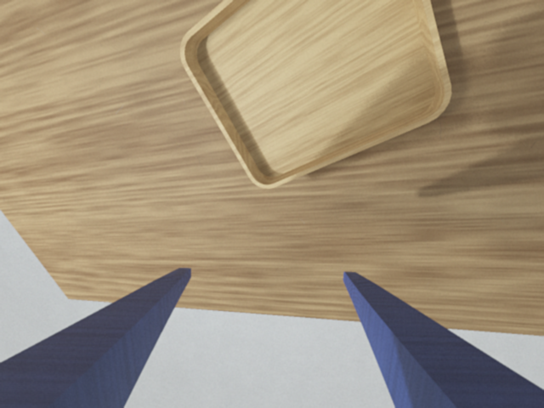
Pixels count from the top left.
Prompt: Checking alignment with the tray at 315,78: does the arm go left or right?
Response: right

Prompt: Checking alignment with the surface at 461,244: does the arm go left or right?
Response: right

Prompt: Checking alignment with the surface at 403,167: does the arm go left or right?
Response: right

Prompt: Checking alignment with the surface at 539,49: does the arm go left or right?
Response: right

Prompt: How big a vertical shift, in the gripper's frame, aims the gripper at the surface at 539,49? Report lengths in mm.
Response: up 120 millimetres

